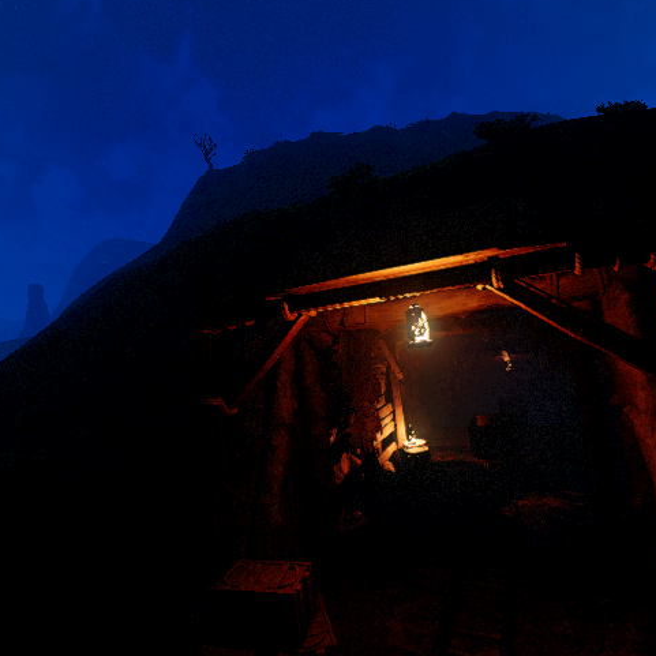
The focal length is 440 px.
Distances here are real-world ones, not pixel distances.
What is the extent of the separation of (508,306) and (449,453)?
347 inches

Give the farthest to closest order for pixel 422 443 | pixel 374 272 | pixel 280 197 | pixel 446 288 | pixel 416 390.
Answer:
pixel 280 197
pixel 416 390
pixel 422 443
pixel 374 272
pixel 446 288

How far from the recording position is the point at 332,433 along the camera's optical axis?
933 centimetres

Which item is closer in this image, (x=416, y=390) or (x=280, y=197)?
(x=416, y=390)

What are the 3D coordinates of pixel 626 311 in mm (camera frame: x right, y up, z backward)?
(3515, 207, -5405)

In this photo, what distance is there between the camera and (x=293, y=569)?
5.50 metres

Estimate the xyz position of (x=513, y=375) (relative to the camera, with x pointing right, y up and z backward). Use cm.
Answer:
(1006, -255, -2470)

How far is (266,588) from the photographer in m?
5.14

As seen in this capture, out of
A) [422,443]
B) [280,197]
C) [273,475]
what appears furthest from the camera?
[280,197]

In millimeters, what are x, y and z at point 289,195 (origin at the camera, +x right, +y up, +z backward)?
(-2936, 10150, -32786)

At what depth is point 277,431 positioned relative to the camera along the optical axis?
22.5ft

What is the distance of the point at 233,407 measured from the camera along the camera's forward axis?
5.64 meters

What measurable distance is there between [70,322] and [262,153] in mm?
27093

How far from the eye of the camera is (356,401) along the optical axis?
9.35 m

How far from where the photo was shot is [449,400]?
21.3 meters

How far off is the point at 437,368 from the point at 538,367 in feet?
30.2

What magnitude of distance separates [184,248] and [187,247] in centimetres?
18

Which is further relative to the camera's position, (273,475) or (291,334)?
(273,475)

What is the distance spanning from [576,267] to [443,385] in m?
16.7

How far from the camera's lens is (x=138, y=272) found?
15766mm

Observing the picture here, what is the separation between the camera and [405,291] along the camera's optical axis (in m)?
4.39

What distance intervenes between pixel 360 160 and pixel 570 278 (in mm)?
32222
